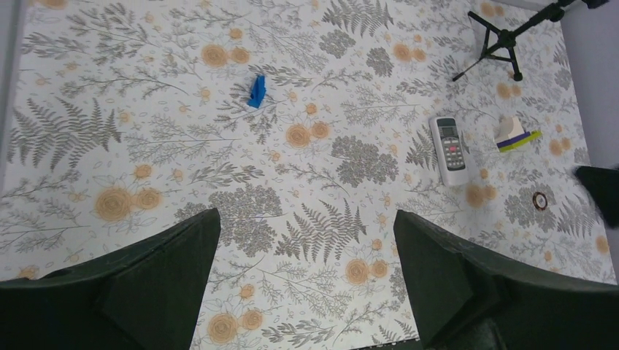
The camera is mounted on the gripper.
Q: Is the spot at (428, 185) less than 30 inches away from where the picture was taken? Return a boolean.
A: true
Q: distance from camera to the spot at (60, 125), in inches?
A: 16.0 inches or so.
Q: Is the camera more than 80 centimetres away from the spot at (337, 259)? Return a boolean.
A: false
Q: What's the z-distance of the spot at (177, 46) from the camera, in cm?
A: It's about 47.5 centimetres away.
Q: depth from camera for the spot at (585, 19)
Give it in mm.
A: Depth: 773 millimetres.
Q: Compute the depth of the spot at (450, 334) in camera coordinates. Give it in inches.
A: 3.6 inches or so.
